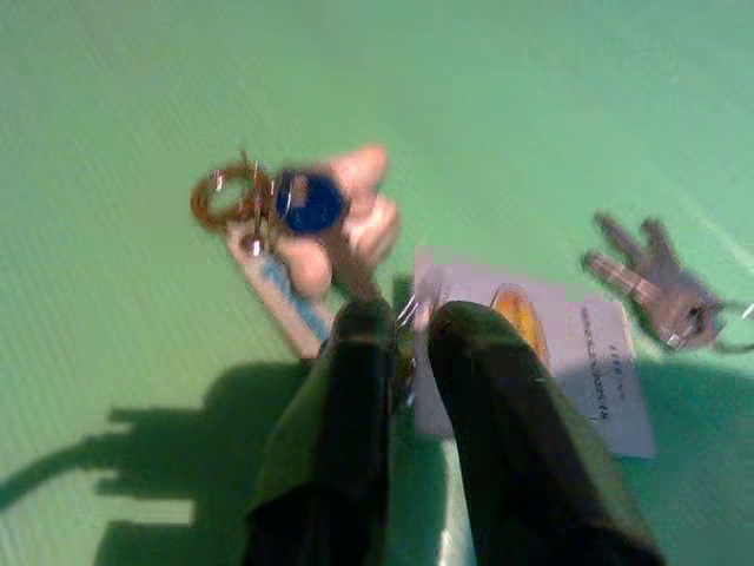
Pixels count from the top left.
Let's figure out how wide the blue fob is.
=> The blue fob: about 19 millimeters.
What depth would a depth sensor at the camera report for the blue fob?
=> I'd say 129 millimeters.
